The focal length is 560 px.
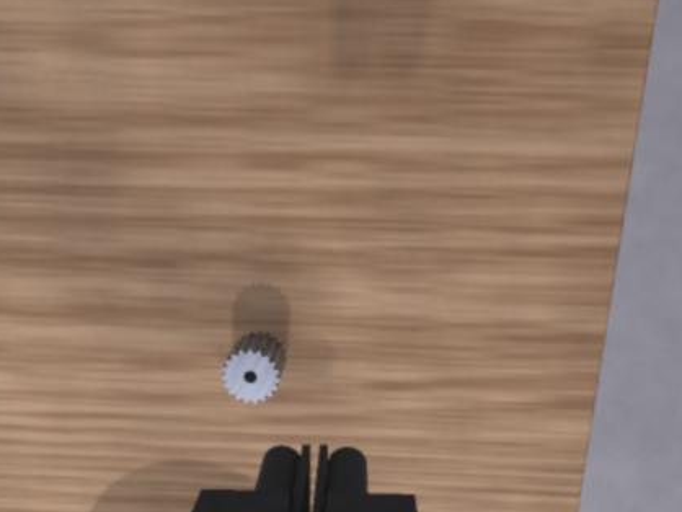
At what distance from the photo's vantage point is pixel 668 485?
3.948ft

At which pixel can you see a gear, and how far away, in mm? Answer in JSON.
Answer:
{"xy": [258, 359], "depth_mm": 246}

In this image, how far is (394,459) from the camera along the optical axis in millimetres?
281

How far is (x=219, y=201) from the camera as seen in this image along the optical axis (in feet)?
0.83

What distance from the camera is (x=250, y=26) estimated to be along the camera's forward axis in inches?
9.32

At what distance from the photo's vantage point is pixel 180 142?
24.9cm

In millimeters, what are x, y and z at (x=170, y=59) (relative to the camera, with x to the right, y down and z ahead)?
(-73, -83, 241)

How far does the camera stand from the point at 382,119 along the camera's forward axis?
0.798 feet

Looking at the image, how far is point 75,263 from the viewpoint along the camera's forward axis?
0.866ft

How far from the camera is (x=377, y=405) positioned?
0.901ft

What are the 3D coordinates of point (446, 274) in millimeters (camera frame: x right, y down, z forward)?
(49, 9, 258)
